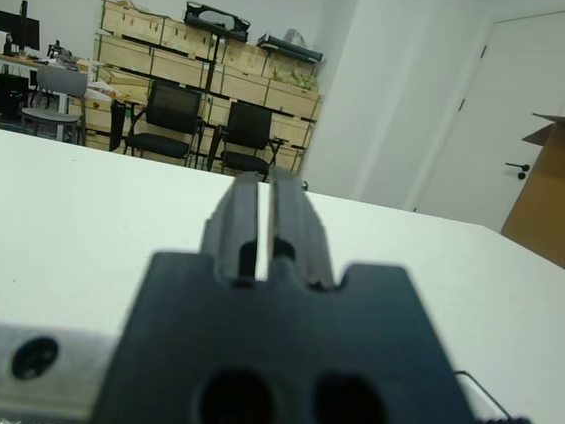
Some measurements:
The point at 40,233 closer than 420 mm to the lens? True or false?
True

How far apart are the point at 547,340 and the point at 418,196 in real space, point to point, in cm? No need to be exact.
262 cm

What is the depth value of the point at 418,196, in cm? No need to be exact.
283 cm

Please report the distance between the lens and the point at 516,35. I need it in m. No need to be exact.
2.21 m

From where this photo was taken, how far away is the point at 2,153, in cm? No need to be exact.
43 cm

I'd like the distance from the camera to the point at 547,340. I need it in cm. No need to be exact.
39 cm

